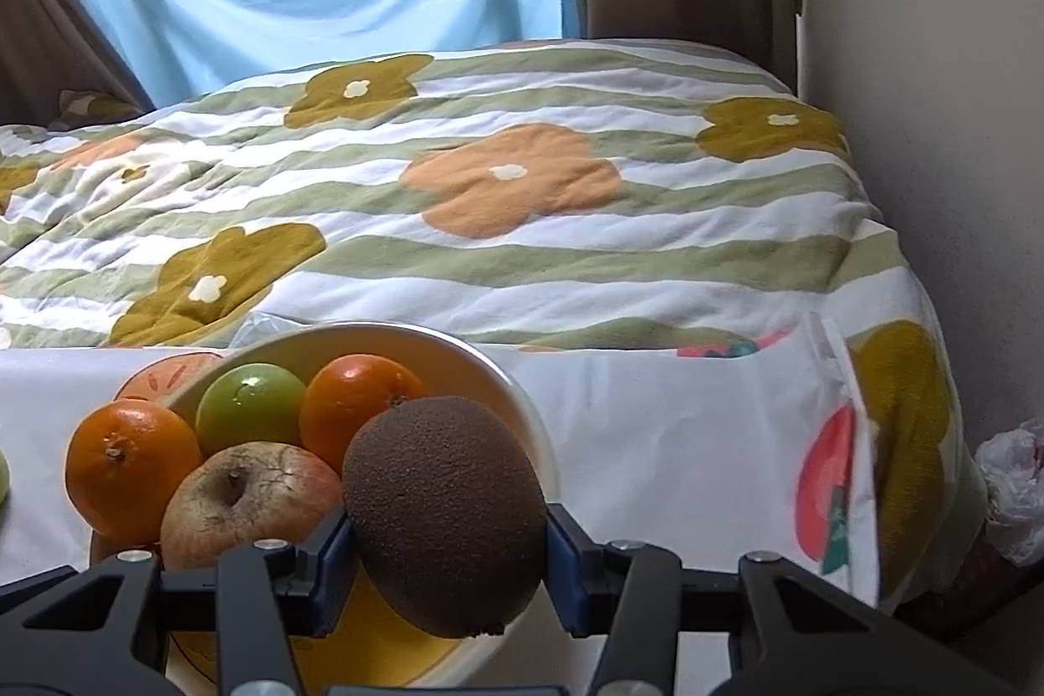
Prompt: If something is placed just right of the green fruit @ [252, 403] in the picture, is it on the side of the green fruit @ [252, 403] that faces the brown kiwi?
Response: Yes.

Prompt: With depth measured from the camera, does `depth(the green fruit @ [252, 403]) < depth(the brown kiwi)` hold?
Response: No.

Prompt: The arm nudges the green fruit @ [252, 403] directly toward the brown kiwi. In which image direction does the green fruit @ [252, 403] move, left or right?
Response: Right.

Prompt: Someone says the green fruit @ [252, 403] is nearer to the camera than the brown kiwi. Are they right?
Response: No.

